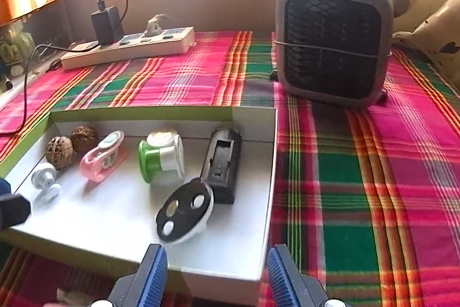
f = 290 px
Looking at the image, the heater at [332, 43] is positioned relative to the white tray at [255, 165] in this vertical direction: up.
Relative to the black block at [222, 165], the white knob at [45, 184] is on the left in the image.
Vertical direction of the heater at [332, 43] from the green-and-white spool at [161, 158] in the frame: up
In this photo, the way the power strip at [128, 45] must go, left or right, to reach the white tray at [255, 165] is right.
